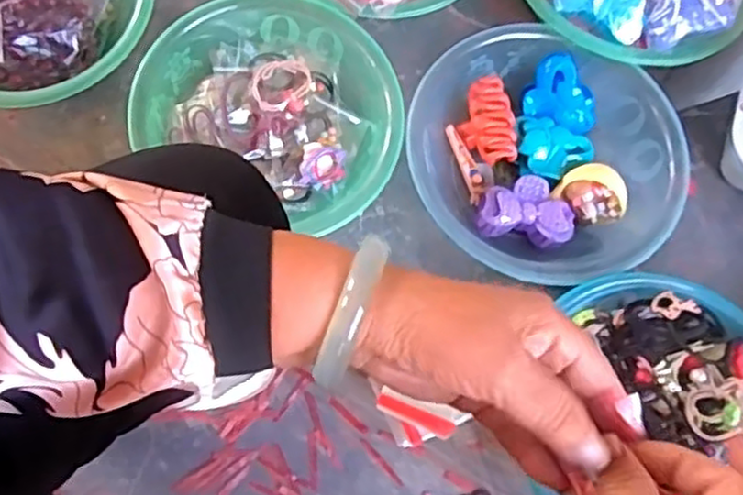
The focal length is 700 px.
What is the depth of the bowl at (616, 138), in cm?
64.1
